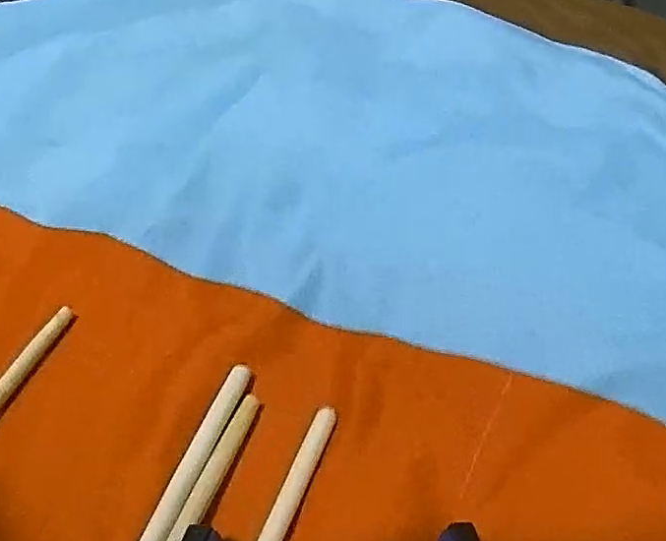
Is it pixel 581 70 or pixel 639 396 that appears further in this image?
pixel 581 70

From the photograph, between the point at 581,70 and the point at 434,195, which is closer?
the point at 434,195

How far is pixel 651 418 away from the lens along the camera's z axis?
0.126 metres

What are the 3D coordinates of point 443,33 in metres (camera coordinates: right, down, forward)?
(0.041, -0.090, 0.213)

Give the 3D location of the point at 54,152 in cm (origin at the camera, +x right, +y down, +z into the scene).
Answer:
(-9.6, -4.5, 19.5)

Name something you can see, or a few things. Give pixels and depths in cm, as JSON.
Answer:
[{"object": "blue cloth", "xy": [339, 137], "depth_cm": 18.3}]

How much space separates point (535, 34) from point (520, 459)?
0.166 metres

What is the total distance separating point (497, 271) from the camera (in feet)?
0.495

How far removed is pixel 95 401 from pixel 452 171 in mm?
114

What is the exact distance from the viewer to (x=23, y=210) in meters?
0.181

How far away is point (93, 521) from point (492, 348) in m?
0.099

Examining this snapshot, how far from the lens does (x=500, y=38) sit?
0.210 metres

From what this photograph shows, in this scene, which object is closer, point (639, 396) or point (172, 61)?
point (639, 396)

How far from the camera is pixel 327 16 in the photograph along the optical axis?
22.3 centimetres

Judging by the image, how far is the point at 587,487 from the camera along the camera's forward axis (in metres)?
0.116

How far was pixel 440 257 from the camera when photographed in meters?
0.155

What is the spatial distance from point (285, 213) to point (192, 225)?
27 mm

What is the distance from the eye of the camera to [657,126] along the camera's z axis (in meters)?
0.181
